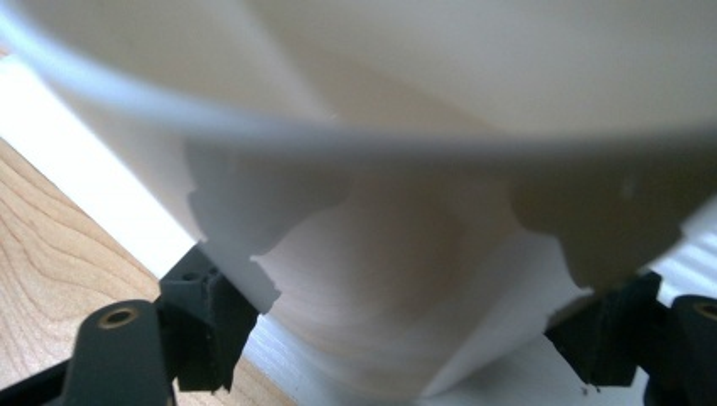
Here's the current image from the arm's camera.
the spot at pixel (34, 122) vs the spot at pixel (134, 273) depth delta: 0.022 m
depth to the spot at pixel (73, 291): 0.134 m
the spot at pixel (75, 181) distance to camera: 0.139 m
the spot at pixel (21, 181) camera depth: 0.160 m
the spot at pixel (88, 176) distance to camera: 0.135 m
